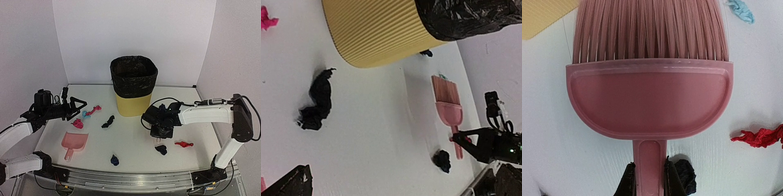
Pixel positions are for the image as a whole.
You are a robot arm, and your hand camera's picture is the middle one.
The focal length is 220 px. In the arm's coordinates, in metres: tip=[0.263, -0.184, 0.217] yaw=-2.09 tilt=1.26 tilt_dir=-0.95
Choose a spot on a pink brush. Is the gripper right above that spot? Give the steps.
Pink brush: pixel (448, 102)
Going straight down, the gripper lands at: (263, 175)
Error right in the image ≈ 0.323 m
Error up in the image ≈ 0.205 m
Image right, in the arm's axes = (cos(yaw), sin(yaw)) = (cos(-2.09), sin(-2.09)) = (-0.496, -0.868)
Image up, in the arm's axes = (-sin(yaw), cos(yaw)) = (0.868, -0.496)
Move = error right × image right + error up × image up = 0.323 × (-0.496, -0.868) + 0.205 × (0.868, -0.496) = (0.018, -0.382) m
New position = tip + move = (0.263, -0.184) + (0.018, -0.382) = (0.281, -0.566) m
Distance to move = √(0.018² + (-0.382)²) = 0.382 m
Lined up (within 0.02 m)? 0.382 ≥ 0.02, so no
